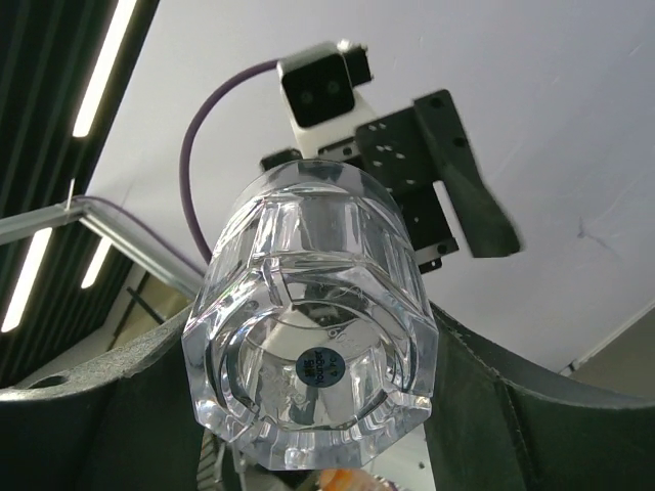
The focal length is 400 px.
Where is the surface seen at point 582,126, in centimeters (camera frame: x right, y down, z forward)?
(38.6, -18.5, 59.9)

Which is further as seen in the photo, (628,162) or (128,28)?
(128,28)

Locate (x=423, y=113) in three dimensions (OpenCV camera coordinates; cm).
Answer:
(5.4, -7.7, 22.8)

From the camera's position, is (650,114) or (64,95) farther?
(64,95)

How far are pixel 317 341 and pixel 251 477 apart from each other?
70.3 cm

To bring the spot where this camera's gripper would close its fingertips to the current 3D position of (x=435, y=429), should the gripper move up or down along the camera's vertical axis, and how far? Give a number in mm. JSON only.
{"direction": "down", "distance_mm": 29}

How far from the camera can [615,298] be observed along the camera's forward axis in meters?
0.673

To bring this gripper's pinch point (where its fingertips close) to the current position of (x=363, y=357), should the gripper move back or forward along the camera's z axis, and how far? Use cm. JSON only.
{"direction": "back", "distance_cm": 4.5}

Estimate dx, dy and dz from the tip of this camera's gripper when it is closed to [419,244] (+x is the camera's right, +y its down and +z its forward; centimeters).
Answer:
(6.1, -2.3, 10.0)

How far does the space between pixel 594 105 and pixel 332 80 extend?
20.71 inches

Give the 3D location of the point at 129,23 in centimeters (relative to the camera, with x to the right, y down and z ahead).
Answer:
(-114.4, -130.6, 228.9)

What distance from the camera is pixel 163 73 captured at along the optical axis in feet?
2.398

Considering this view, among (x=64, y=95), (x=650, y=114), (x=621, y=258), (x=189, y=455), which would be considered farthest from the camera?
(x=64, y=95)

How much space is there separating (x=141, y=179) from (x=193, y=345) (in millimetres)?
823

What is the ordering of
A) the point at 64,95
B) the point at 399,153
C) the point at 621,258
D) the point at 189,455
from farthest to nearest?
the point at 64,95 > the point at 621,258 > the point at 399,153 > the point at 189,455

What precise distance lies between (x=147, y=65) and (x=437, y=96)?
68.6 cm

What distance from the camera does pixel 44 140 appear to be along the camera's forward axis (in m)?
2.269

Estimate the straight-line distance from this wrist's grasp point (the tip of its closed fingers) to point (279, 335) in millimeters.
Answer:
47

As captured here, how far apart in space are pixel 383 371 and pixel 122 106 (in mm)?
849

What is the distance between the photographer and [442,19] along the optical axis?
0.595 meters

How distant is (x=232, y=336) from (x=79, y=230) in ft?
11.164

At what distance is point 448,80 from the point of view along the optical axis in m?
0.622

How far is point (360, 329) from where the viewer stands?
3.97 inches

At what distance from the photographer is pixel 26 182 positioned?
2329 millimetres

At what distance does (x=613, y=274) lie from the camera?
0.661m

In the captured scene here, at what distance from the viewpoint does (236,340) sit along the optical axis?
101 millimetres

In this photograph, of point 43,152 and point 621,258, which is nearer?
point 621,258
